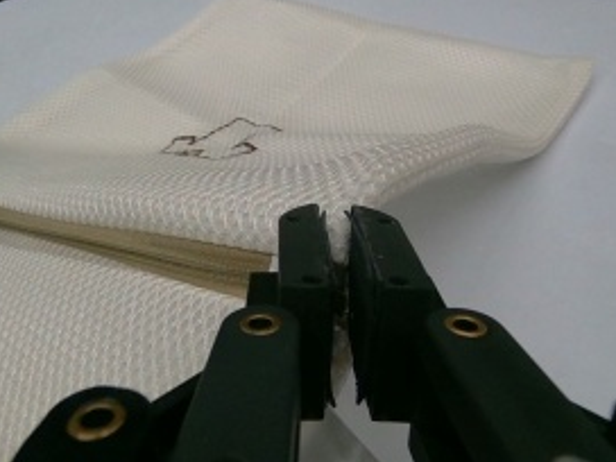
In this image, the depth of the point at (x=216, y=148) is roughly 11.3 inches.
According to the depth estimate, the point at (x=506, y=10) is 15.1 inches from the camera.
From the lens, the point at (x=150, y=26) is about 16.5 inches away.
